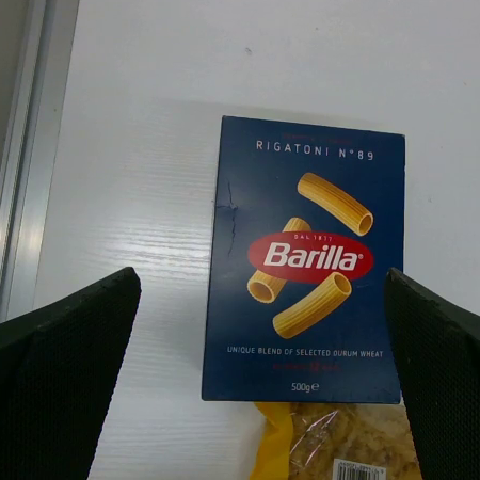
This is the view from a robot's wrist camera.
<question>Suppose the picture is rotated 270 degrees counterclockwise. Is the metal rail at [25, 161] then in the top or bottom half?
A. top B. bottom</question>
<answer>A.</answer>
<question>Which side of centre, left or right, is the only one the metal rail at [25, 161] is absent from?
A. left B. right</question>
<answer>B.</answer>
